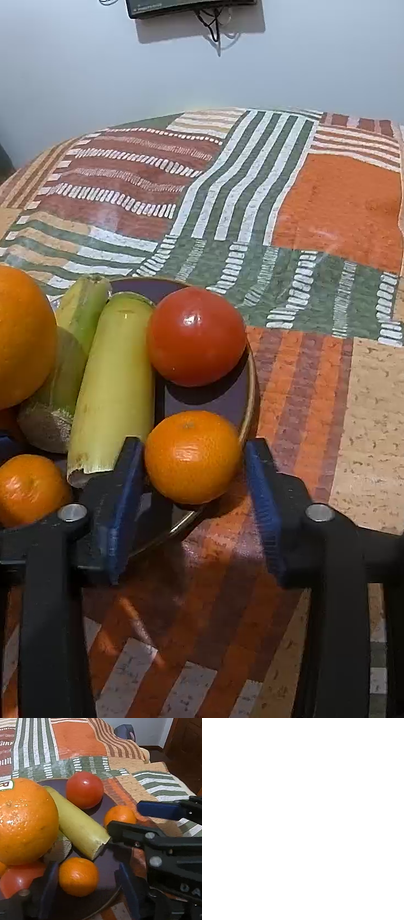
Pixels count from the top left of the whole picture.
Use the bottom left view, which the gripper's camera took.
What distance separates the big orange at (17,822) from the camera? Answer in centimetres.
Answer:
~8 cm
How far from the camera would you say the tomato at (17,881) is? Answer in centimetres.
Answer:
~9 cm
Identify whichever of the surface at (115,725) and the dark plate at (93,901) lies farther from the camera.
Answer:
the surface at (115,725)
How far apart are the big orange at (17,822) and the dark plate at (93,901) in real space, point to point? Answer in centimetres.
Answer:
~10 cm
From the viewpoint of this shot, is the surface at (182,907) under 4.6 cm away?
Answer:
no
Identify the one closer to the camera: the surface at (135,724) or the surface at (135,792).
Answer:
the surface at (135,792)
